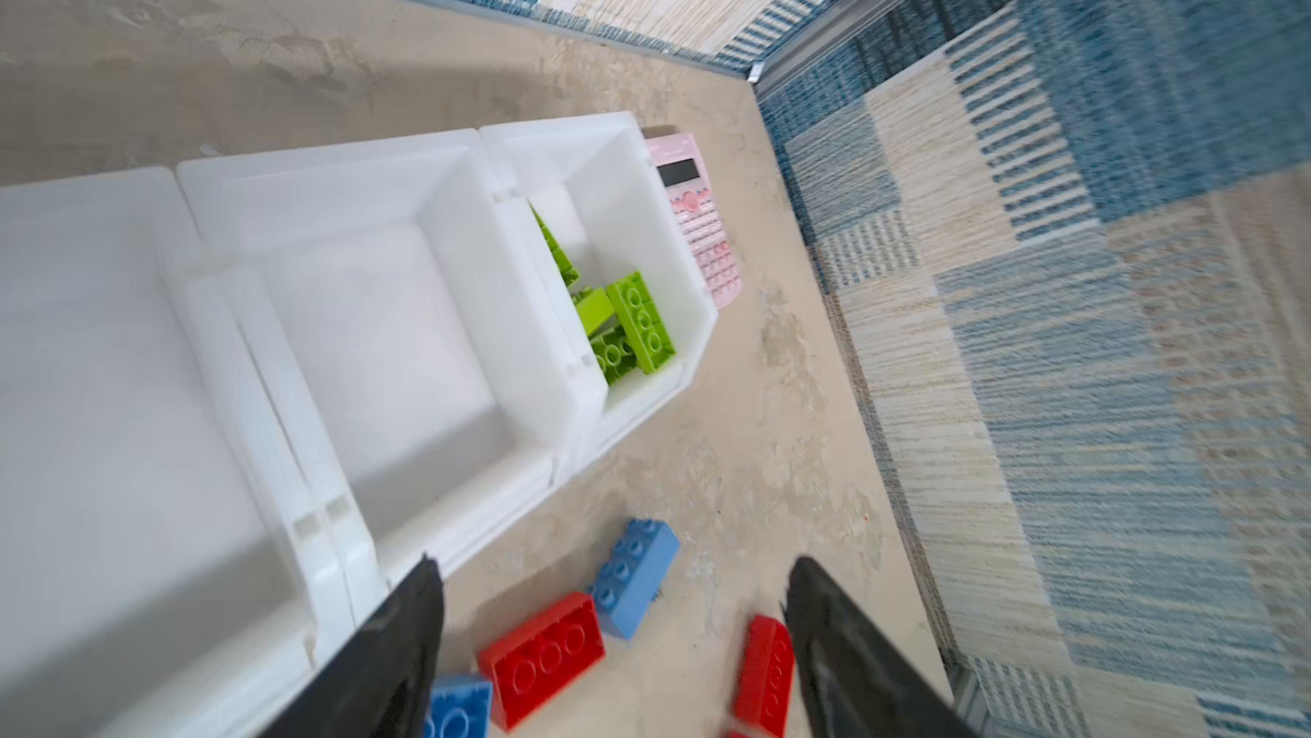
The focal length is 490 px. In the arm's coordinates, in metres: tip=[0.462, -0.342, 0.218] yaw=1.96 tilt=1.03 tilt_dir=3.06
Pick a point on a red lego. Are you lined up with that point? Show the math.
Red lego: at (547, 652)
Going straight down, the gripper lands at: (382, 551)
Offset right in the picture ~ 0.097 m
Offset up in the picture ~ -0.049 m
Picture right, in the arm's axes = (cos(yaw), sin(yaw)) = (cos(1.96), sin(1.96)) = (-0.379, 0.925)
Picture up, in the arm's axes = (-sin(yaw), cos(yaw)) = (-0.925, -0.379)
Move = offset right * picture right + offset up * picture up = 0.097 * (-0.379, 0.925) + (-0.049) * (-0.925, -0.379) = (0.009, 0.108) m
Target = tip + move = (0.462, -0.342) + (0.009, 0.108) = (0.471, -0.234) m
Length of the move = sqrt(0.009**2 + 0.108**2) = 0.108 m
Lined up (within 0.02 m)? 0.108 >= 0.02, so no
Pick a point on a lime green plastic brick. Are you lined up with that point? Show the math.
Lime green plastic brick: at (629, 297)
Going straight down, the gripper lands at: (382, 551)
Offset right in the picture ~ 0.134 m
Offset up in the picture ~ 0.143 m
Picture right, in the arm's axes = (cos(yaw), sin(yaw)) = (cos(1.96), sin(1.96)) = (-0.379, 0.925)
Picture up, in the arm's axes = (-sin(yaw), cos(yaw)) = (-0.925, -0.379)
Move = offset right * picture right + offset up * picture up = 0.134 * (-0.379, 0.925) + 0.143 * (-0.925, -0.379) = (-0.183, 0.070) m
Target = tip + move = (0.462, -0.342) + (-0.183, 0.070) = (0.279, -0.272) m
Length of the move = sqrt((-0.183)**2 + 0.070**2) = 0.196 m
Lined up (within 0.02 m)? 0.196 >= 0.02, so no
